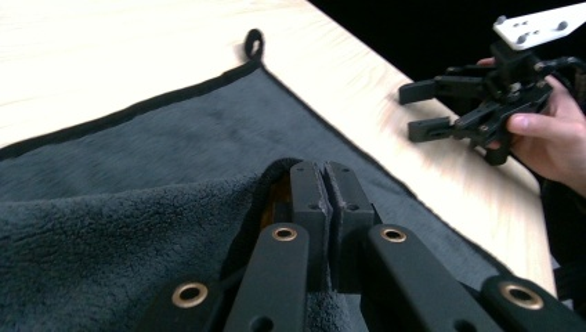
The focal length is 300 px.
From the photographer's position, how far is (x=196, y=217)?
5.82 inches

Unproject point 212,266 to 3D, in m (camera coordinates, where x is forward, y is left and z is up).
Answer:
(0.140, 0.038, -0.047)

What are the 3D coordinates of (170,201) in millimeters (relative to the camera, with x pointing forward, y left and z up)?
(138, 57, -16)

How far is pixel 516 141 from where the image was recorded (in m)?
0.336

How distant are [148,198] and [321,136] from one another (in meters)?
0.159

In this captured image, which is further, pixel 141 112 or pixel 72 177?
pixel 141 112

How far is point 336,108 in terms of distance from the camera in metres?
0.301

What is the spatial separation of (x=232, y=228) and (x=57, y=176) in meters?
0.090

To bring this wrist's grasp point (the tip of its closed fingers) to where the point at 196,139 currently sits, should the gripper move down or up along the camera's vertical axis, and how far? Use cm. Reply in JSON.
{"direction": "up", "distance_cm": 2.5}

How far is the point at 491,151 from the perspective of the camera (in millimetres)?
347

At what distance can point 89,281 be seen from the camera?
4.20 inches

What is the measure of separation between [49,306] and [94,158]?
8.6 centimetres

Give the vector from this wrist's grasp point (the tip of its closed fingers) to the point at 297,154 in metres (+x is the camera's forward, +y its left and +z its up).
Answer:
(0.119, 0.006, 0.017)

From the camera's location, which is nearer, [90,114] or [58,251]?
[58,251]

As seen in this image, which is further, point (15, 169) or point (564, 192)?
point (564, 192)

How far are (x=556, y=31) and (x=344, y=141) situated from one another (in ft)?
0.664

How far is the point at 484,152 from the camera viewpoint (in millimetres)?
381

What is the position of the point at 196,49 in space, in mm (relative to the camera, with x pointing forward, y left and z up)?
(263, 85, 103)

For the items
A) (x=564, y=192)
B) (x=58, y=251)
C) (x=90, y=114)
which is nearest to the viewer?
(x=58, y=251)

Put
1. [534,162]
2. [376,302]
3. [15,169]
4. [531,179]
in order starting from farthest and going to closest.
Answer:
[531,179] > [534,162] > [15,169] > [376,302]

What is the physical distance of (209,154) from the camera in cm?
19.6

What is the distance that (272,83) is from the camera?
0.909 ft

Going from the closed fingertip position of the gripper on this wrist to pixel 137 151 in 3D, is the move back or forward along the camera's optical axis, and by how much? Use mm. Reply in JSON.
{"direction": "forward", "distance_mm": 61}

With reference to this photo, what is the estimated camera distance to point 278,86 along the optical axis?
0.278m

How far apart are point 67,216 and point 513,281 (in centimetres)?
13.2

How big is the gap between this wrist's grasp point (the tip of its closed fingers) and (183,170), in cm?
10.0

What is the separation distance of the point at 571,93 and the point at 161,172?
0.368m
